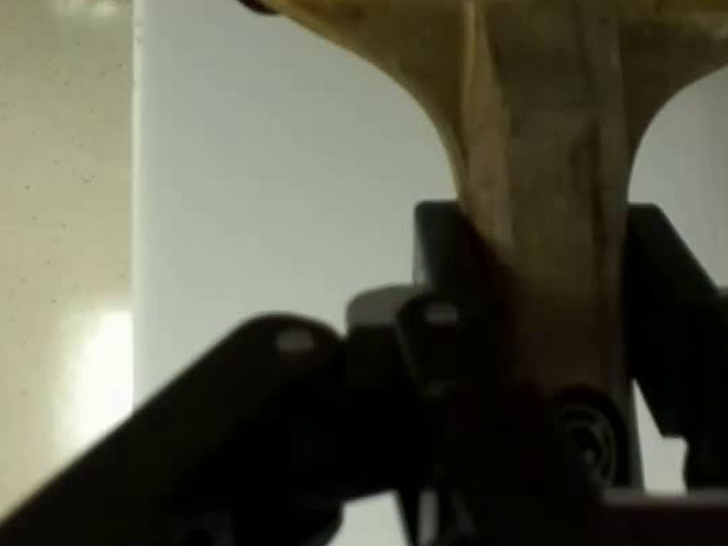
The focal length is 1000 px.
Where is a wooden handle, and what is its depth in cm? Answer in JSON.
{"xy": [543, 86], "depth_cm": 14.6}
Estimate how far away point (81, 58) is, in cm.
116.5
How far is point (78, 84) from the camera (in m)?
1.169
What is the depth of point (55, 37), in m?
1.167
